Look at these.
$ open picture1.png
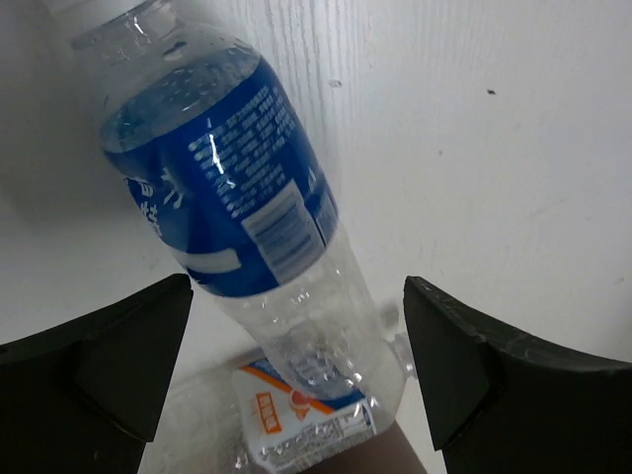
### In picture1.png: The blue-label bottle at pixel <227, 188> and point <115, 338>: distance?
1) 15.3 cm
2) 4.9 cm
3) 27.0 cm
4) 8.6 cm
2) 4.9 cm

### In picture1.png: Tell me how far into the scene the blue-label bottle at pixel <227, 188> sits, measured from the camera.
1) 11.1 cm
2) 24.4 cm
1) 11.1 cm

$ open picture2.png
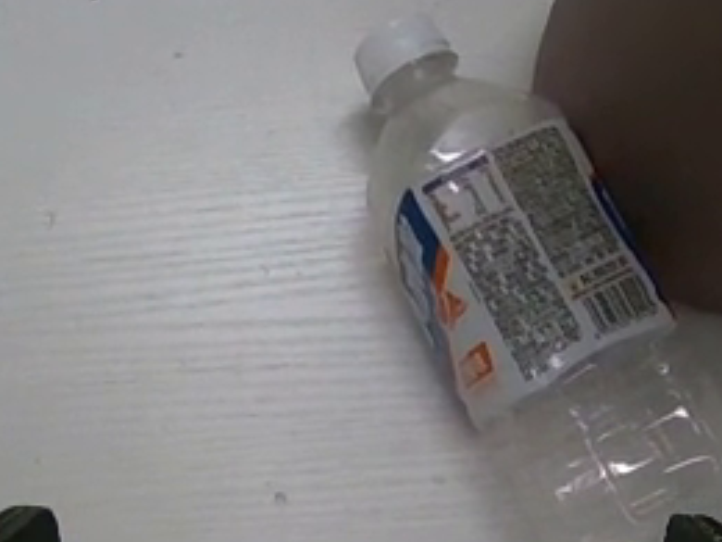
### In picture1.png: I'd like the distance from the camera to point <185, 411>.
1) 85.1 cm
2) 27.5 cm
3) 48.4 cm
2) 27.5 cm

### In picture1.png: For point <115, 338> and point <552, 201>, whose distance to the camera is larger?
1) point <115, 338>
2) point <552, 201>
2) point <552, 201>

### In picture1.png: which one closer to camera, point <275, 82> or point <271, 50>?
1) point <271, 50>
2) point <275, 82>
2) point <275, 82>

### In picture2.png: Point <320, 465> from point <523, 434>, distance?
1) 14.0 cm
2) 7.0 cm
2) 7.0 cm

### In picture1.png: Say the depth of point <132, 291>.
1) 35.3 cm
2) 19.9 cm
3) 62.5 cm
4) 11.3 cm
2) 19.9 cm

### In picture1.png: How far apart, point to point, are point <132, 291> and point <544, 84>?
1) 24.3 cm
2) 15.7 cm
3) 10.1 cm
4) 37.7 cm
1) 24.3 cm

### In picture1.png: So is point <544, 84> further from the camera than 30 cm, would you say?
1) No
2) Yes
1) No

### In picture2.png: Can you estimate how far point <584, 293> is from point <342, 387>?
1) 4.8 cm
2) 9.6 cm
2) 9.6 cm

